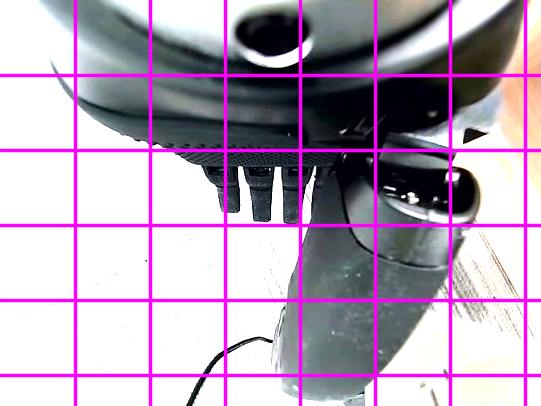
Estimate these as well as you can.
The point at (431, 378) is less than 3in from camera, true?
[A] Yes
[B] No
B

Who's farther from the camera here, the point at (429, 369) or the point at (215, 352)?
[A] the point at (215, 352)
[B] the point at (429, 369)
A

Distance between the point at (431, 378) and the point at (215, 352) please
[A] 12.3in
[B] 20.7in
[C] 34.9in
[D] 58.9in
B

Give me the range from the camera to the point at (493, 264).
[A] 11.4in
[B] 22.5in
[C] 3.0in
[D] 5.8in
B

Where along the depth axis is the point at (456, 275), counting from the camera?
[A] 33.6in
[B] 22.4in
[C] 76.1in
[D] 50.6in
B

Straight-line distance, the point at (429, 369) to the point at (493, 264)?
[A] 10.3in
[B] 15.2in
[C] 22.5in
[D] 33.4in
C

